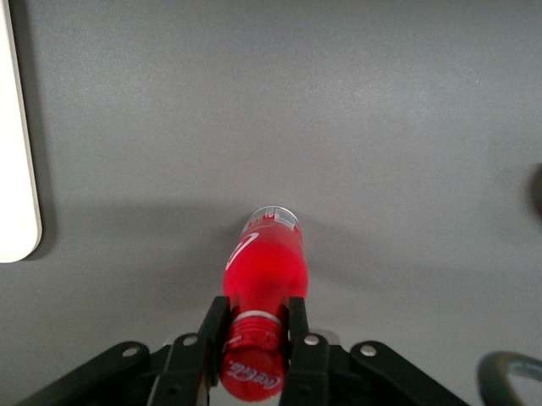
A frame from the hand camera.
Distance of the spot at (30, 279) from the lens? 30.2 centimeters.
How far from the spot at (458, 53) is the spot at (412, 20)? 4.7 centimeters.
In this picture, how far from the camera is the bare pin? Not in this picture.
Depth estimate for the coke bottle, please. 16.0 centimeters.
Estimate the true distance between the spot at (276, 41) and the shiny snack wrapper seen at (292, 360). Shiny snack wrapper not visible.
